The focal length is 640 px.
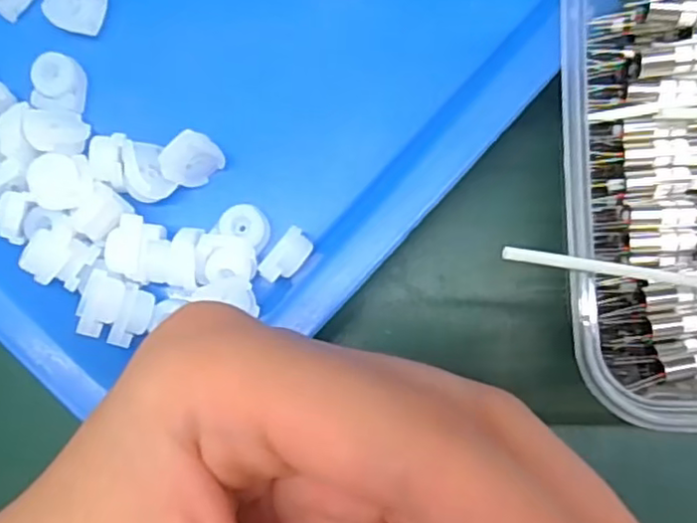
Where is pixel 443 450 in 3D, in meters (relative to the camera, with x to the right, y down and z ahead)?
(0.012, 0.023, 0.076)

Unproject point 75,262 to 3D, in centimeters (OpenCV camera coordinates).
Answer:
(-8.3, 0.1, 19.2)

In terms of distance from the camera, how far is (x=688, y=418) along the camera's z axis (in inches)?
5.28

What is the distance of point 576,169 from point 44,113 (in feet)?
0.528

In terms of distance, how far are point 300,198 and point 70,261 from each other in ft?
0.241

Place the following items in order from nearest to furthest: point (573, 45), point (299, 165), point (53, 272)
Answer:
point (573, 45) < point (53, 272) < point (299, 165)

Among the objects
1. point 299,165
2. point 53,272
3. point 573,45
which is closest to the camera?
point 573,45

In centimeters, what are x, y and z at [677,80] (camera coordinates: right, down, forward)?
(8.0, -4.3, 16.5)

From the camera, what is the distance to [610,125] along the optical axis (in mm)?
167

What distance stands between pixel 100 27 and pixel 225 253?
8.8 cm

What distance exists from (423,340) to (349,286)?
0.133ft

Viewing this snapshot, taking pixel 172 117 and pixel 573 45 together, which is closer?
pixel 573 45

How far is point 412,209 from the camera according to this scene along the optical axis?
0.179 metres

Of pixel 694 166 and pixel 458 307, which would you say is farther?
pixel 458 307

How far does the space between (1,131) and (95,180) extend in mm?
37

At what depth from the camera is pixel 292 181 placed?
0.211 meters

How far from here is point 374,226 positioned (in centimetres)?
18.0

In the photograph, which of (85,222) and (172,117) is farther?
(172,117)

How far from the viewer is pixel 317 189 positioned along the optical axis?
20.8cm

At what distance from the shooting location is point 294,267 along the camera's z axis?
19.3 cm

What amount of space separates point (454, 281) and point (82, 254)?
0.115m

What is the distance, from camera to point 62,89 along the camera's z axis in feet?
0.688

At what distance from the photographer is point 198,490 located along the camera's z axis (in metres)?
0.093
